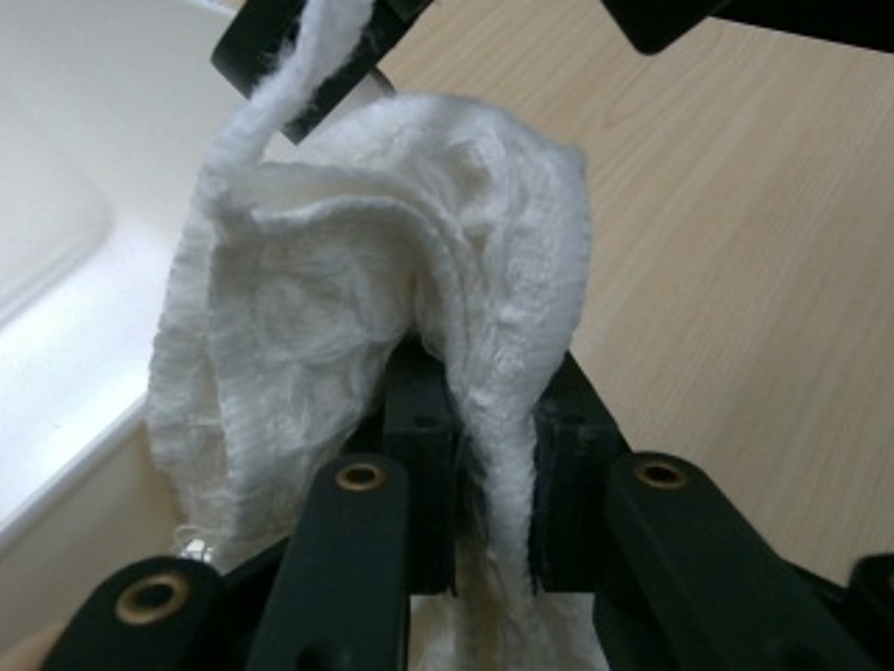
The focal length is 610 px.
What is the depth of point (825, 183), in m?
0.285
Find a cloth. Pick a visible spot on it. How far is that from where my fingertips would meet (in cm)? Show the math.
Where the fingertips would meet: pixel (476, 376), depth ≈ 11.4 cm
Cloth: pixel (409, 230), depth ≈ 8.7 cm
Ahead = object depth - fingertip depth = 8.7 - 11.4 = -2.7 cm
Right of the fingertips ≈ -1.2 cm
Down from the fingertips ≈ -2.3 cm
Distance = √(ahead² + right² + down²) = √((-2.7)² + (-1.2)² + (-2.3)²) = 3.7 cm
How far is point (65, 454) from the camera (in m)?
0.243
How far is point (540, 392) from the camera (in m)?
0.087
